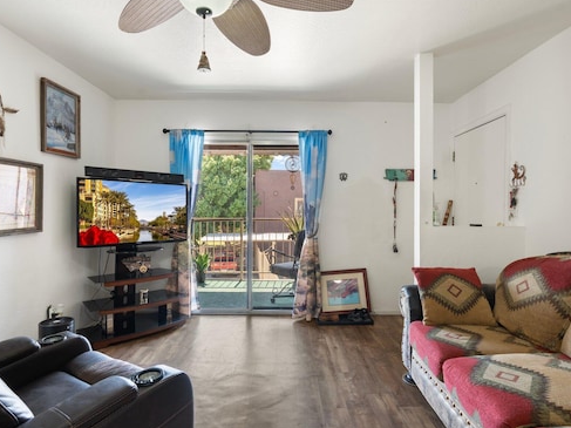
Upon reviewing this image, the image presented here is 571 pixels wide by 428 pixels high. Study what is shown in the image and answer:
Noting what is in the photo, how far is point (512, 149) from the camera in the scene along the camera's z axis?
2747 millimetres

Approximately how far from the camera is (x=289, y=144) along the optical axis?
12.4ft

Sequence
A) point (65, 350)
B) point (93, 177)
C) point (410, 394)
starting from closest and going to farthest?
point (65, 350)
point (410, 394)
point (93, 177)

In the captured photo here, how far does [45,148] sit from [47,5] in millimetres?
1135

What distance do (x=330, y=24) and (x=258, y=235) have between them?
268 centimetres

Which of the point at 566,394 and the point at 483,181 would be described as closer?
the point at 566,394

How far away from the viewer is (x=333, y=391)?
2.18 meters

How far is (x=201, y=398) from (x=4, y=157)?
2148 mm

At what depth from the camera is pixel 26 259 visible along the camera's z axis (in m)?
2.51

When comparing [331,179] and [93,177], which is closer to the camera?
[93,177]

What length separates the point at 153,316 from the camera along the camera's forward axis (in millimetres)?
3583

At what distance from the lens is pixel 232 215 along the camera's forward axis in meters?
3.98

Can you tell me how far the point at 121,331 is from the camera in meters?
3.04

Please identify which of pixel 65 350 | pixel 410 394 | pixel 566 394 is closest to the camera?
pixel 566 394

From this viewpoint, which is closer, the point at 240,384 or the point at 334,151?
the point at 240,384

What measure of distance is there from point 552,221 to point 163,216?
11.1ft

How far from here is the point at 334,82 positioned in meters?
3.15

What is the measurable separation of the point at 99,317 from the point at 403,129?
393 centimetres

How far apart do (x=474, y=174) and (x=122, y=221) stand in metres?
3.58

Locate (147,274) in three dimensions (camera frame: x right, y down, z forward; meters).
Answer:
(-1.36, 0.60, 3.20)

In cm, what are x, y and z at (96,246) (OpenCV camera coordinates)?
(-169, 29, 290)

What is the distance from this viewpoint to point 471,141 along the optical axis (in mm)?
3360

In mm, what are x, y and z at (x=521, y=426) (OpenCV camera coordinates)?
(834, 748, 1140)
